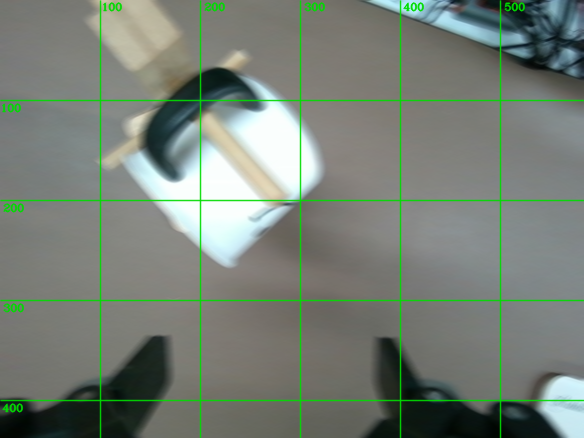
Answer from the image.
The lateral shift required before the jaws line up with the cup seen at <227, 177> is 2.6 centimeters to the left.
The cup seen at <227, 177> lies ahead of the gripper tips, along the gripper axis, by 3.5 centimeters.
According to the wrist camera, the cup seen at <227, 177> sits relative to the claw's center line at 8.4 centimeters up.
